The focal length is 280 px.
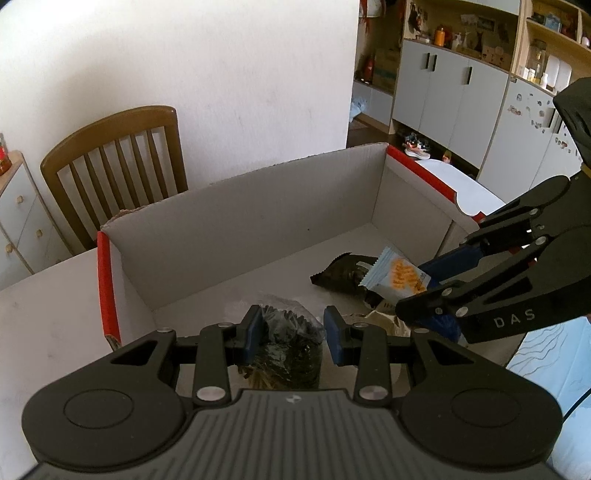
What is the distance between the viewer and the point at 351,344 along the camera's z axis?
0.097 metres

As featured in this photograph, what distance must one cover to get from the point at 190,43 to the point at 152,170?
1.435 feet

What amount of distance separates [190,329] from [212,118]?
0.836 m

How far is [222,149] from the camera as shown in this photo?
96.5 centimetres

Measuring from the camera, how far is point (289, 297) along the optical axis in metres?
0.265

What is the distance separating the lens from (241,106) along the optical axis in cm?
88.5

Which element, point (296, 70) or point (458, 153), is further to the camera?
point (458, 153)

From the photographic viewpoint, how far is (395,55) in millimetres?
1978

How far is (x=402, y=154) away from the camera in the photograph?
10.04 inches

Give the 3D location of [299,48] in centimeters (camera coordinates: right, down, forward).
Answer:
(2.1, -71.9, 82.1)

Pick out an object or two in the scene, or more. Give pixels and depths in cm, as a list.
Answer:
- white cardboard box (258, 206): 24.0 cm
- packet (399, 277): 19.2 cm

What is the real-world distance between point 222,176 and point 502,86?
6.297 ft

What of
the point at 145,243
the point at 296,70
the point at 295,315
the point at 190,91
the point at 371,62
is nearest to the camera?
the point at 295,315

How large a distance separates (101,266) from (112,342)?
5.6 cm

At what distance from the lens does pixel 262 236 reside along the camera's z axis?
0.869 ft

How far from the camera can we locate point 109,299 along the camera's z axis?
134 mm

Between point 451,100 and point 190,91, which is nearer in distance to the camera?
point 190,91

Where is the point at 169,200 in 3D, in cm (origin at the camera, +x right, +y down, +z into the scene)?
(-9.3, -3.5, 19.2)
